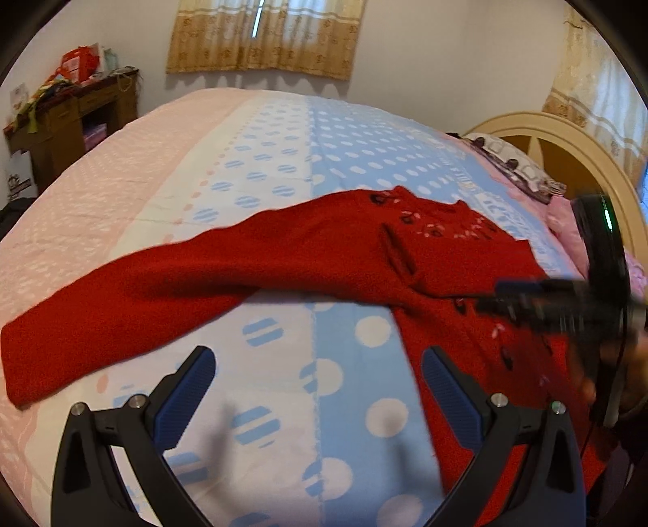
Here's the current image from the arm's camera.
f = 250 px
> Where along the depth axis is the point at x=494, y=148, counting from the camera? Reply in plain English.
About 0.914 metres.
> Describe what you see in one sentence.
A red knitted garment is spread out on a bed with a patterned cover in a room with curtained windows and a wooden desk, while black gripper jaws reach in from the bottom and another dark device is at the right.
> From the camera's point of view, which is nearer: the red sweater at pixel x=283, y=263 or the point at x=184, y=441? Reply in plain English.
That would be the point at x=184, y=441.
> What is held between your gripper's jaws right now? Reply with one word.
Nothing
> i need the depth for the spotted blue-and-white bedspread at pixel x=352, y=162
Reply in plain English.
Around 0.444 metres.
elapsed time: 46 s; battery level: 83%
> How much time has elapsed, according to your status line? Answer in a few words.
46 seconds
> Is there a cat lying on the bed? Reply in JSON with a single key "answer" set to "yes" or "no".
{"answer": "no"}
